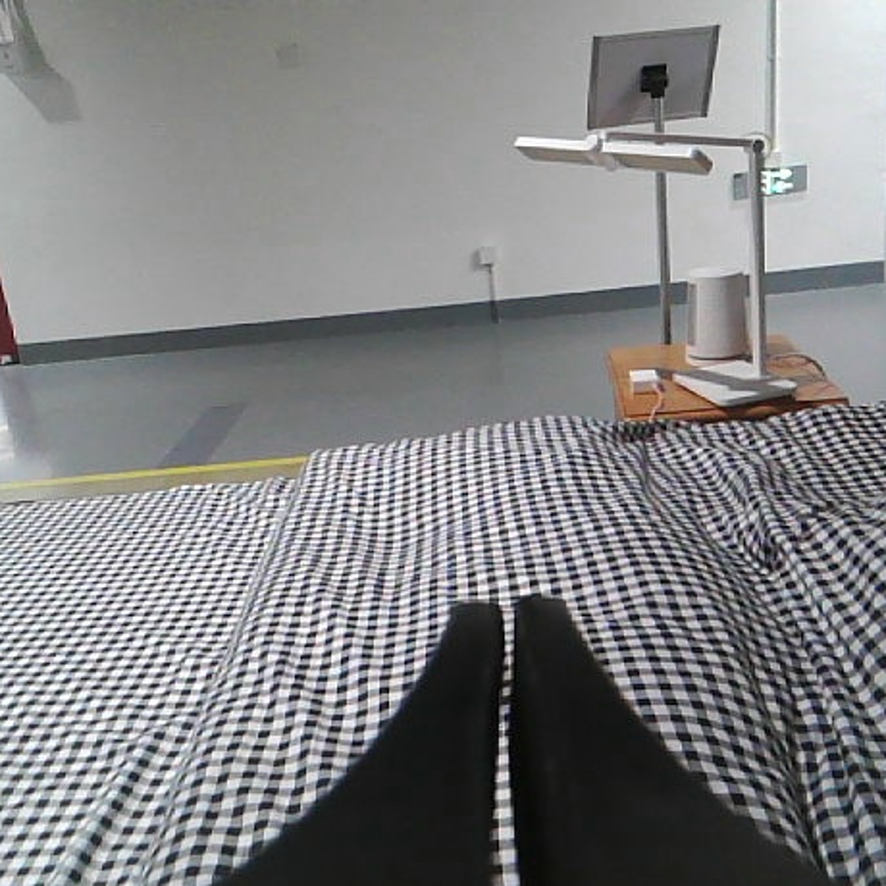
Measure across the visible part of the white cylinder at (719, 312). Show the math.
Real size ~ 17.8 cm
Edge pixels: (719, 270), (719, 359)
Apparent size = 359 - 270 = 89 px
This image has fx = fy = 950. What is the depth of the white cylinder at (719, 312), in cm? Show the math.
Depth = focal length * real size / apparent size = 950 * 17.8 / 89 = 190.0 cm
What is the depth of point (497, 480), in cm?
124.8
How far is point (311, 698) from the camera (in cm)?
83.8
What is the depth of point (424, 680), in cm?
9.1
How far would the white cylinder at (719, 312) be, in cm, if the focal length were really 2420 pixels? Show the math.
Depth = focal length * real size / apparent size = 2420 * 17.8 / 89 = 484.0 cm
